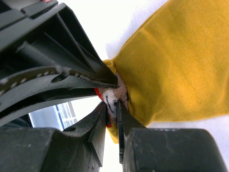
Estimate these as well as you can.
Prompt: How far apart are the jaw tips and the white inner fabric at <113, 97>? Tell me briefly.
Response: My estimate: 0.8 inches.

